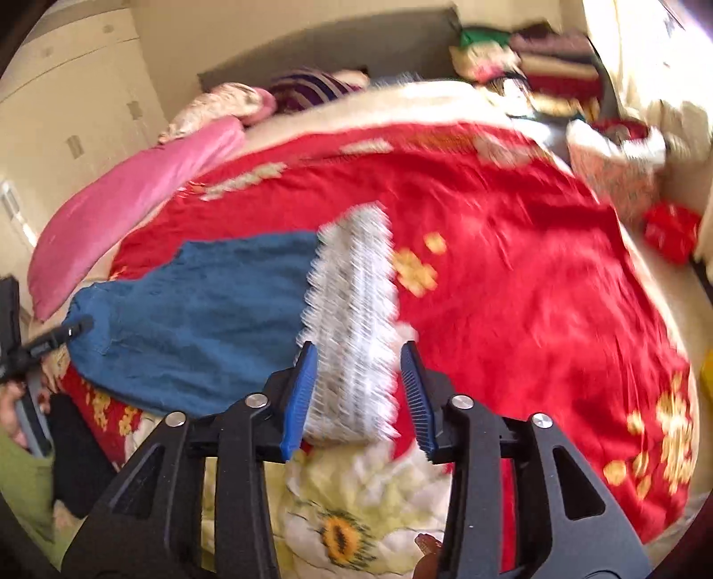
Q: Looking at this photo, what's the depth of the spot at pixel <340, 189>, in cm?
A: 38.1 centimeters.
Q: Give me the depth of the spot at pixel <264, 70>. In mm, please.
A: 1575 millimeters.
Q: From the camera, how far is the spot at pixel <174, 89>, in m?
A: 1.809 meters.
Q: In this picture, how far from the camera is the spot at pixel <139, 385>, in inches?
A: 7.8 inches.
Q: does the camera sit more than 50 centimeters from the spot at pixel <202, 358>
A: No.
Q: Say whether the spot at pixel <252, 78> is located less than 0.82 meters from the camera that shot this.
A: No.
